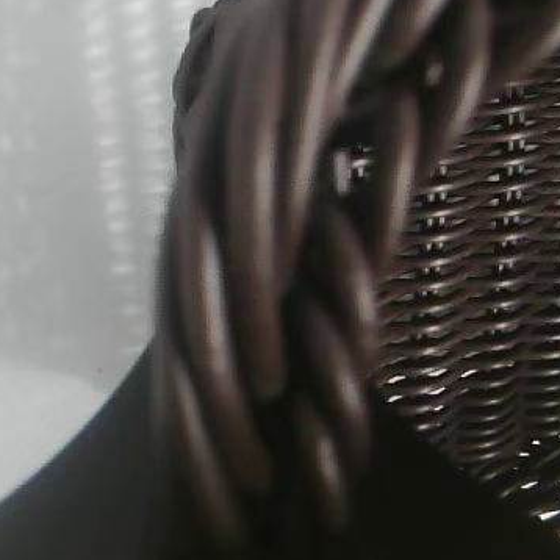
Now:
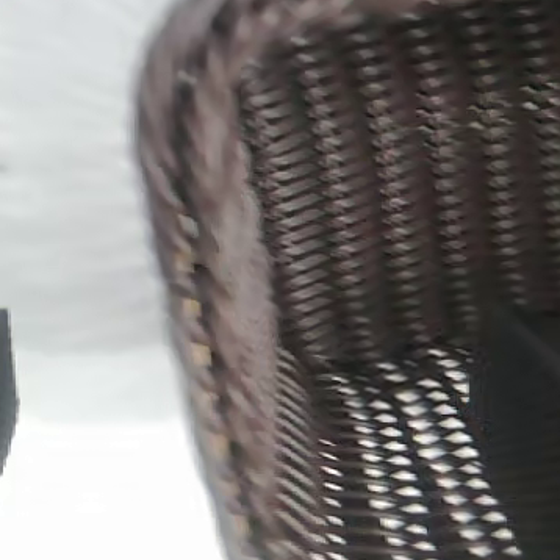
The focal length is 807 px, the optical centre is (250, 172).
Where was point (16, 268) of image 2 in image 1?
out of view
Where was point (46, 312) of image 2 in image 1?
out of view
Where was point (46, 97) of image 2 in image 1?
out of view
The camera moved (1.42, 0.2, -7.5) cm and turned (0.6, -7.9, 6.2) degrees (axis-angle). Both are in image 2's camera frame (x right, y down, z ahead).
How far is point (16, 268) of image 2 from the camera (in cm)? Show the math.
In image 1: out of view, so can't triangulate
Estimated depth ≈ 28.1 cm
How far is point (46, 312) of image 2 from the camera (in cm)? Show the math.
In image 1: out of view, so can't triangulate
Estimated depth ≈ 28.7 cm
